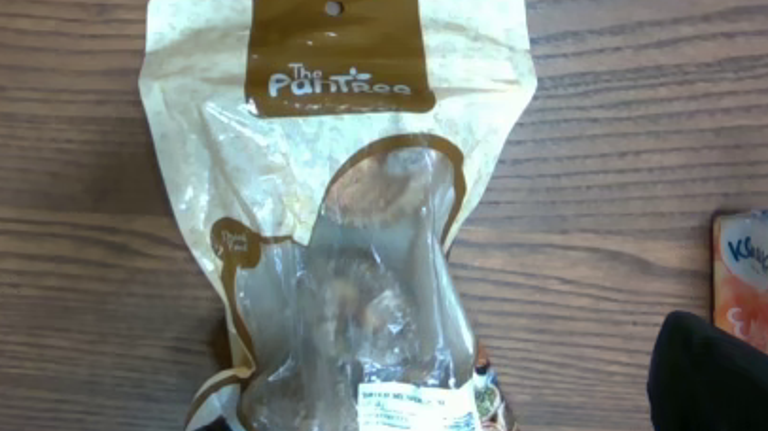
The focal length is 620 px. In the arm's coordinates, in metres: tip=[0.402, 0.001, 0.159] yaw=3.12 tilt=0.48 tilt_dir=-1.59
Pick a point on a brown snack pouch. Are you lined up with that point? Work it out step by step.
Brown snack pouch: at (337, 99)
Going straight down, the gripper lands at: (295, 229)
Offset right in the image ≈ 0.015 m
Offset up in the image ≈ 0.048 m
Image right, in the arm's axes = (cos(yaw), sin(yaw)) = (cos(3.12), sin(3.12)) = (-1.000, 0.022)
Image up, in the arm's axes = (-sin(yaw), cos(yaw)) = (-0.022, -1.000)
Move = offset right * image right + offset up * image up = 0.015 * (-1.000, 0.022) + 0.048 * (-0.022, -1.000) = (-0.016, -0.048) m
New position = tip + move = (0.402, 0.001) + (-0.016, -0.048) = (0.386, -0.047) m
Length of the move = sqrt((-0.016)^2 + (-0.048)^2) = 0.051 m
Lined up (within 0.02 m)? 0.051 >= 0.02, so no
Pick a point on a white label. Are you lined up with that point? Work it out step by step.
White label: at (420, 426)
Going straight down, the gripper lands at: (295, 229)
Offset right in the image ≈ 0.048 m
Offset up in the image ≈ -0.073 m
Image right, in the arm's axes = (cos(yaw), sin(yaw)) = (cos(3.12), sin(3.12)) = (-1.000, 0.022)
Image up, in the arm's axes = (-sin(yaw), cos(yaw)) = (-0.022, -1.000)
Move = offset right * image right + offset up * image up = 0.048 * (-1.000, 0.022) + (-0.073) * (-0.022, -1.000) = (-0.046, 0.074) m
New position = tip + move = (0.402, 0.001) + (-0.046, 0.074) = (0.356, 0.075) m
Length of the move = sqrt((-0.046)^2 + 0.074^2) = 0.087 m
Lined up (within 0.02 m)? 0.087 >= 0.02, so no
